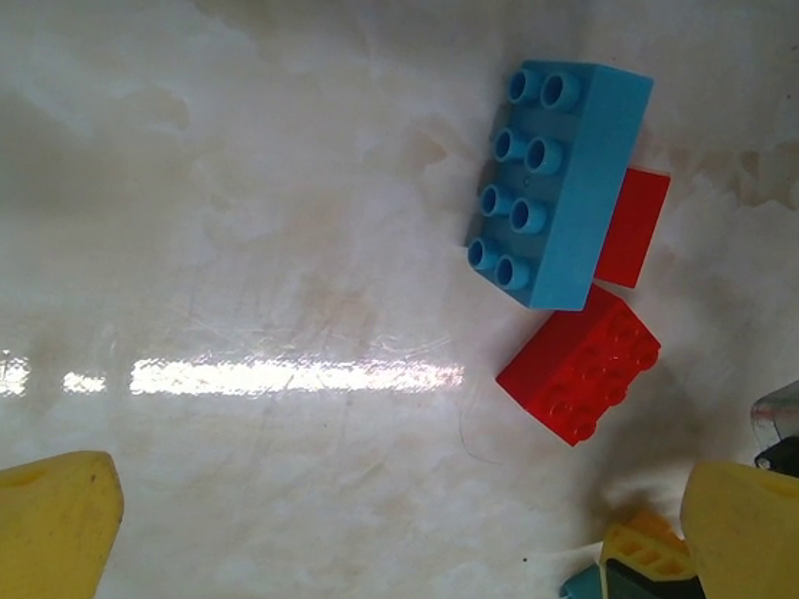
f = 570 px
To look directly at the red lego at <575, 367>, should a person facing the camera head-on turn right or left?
left
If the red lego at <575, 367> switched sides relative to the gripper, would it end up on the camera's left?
yes
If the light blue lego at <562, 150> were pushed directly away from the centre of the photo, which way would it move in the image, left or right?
right
